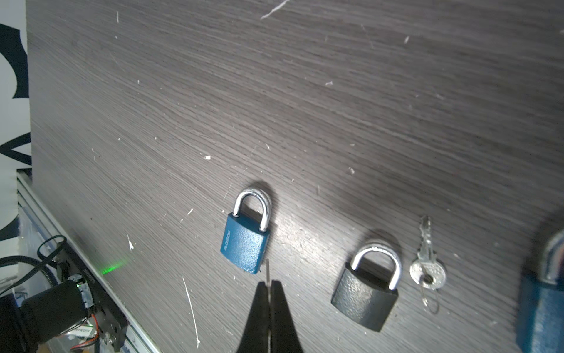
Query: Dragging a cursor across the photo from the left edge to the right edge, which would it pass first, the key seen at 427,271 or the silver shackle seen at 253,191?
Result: the silver shackle
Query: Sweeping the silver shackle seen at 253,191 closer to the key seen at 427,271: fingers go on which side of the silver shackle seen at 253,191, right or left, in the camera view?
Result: left
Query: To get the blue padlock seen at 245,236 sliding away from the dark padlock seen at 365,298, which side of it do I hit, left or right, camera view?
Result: right
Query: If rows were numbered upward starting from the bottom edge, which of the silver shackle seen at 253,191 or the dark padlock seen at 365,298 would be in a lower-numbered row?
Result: the dark padlock
